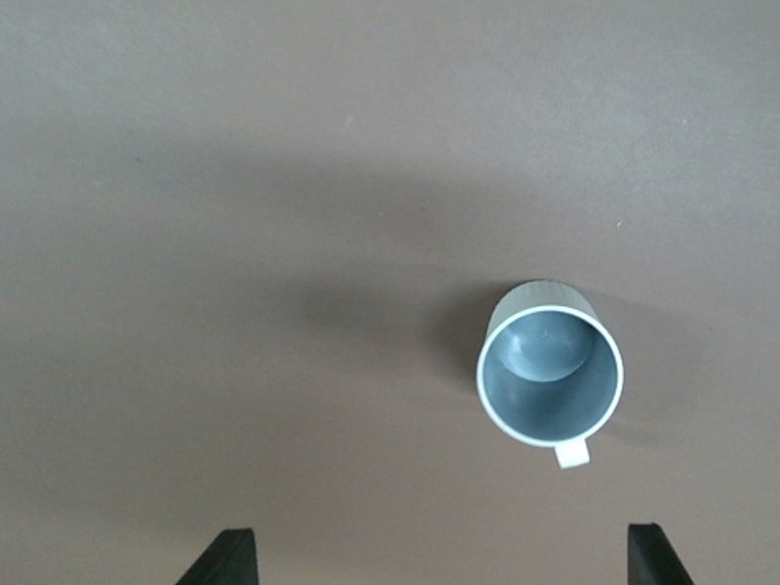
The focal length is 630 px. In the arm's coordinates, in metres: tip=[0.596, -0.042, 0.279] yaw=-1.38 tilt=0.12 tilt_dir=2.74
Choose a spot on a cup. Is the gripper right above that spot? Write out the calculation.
Cup: pixel (549, 377)
Where the gripper would land: (490, 320)
Offset right in the image ≈ 0.038 m
Offset up in the image ≈ -0.049 m
Image right, in the arm's axes = (cos(yaw), sin(yaw)) = (cos(-1.38), sin(-1.38)) = (0.190, -0.982)
Image up, in the arm's axes = (-sin(yaw), cos(yaw)) = (0.982, 0.190)
Move = offset right × image right + offset up × image up = 0.038 × (0.190, -0.982) + (-0.049) × (0.982, 0.190) = (-0.041, -0.047) m
Target = tip + move = (0.596, -0.042) + (-0.041, -0.047) = (0.555, -0.089) m
Distance to move = √((-0.041)² + (-0.047)²) = 0.062 m
Lined up (within 0.02 m)? 0.062 ≥ 0.02, so no
